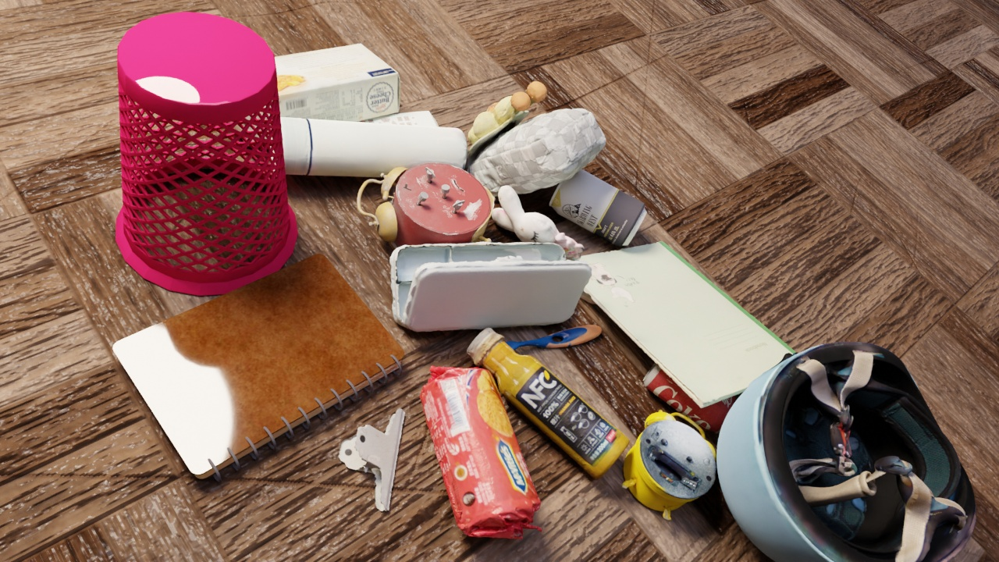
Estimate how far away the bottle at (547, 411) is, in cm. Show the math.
Opposite edges: (475, 338), (614, 461)
Physical size across the line of sight ≈ 19.1 cm
Apparent size = √((614 - 475)² + (461 - 338)²) = 186 px
Focal length ≈ 720 px
Depth = focal length × physical size / apparent size = 720 × 19.1 / 186 = 73.9 cm
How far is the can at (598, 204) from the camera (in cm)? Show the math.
Opposite edges: (558, 185), (638, 229)
Physical size across the line of sight ≈ 11.8 cm
Apparent size = √((638 - 558)² + (229 - 185)²) = 91 px
Depth = focal length × physical size / apparent size = 720 × 11.8 / 91 = 93.4 cm
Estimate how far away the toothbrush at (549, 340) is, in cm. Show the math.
Opposite edges: (512, 349), (602, 330)
Physical size across the line of sight ≈ 10.3 cm
Apparent size = √((602 - 512)² + (349 - 330)²) = 92 px
Depth = focal length × physical size / apparent size = 720 × 10.3 / 92 = 80.6 cm
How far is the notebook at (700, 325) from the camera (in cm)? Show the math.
Opposite edges: (589, 254), (737, 394)
Physical size across the line of sight ≈ 23.8 cm
Apparent size = √((737 - 589)² + (394 - 254)²) = 204 px
Depth = focal length × physical size / apparent size = 720 × 23.8 / 204 = 84.0 cm
